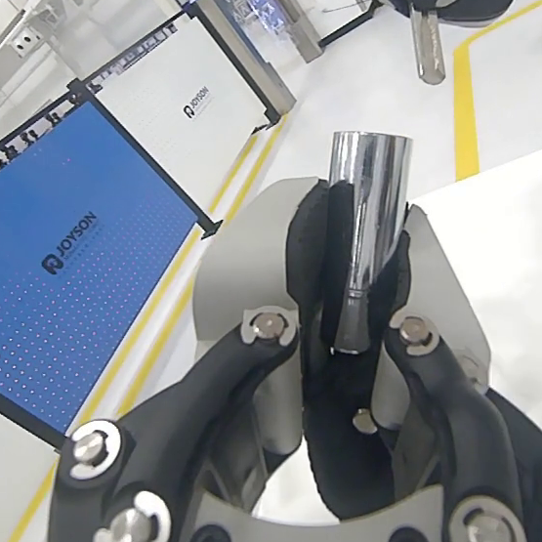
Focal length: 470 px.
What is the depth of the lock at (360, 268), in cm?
10.1
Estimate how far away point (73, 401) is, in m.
2.065
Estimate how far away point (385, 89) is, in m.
3.163
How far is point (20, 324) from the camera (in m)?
1.977
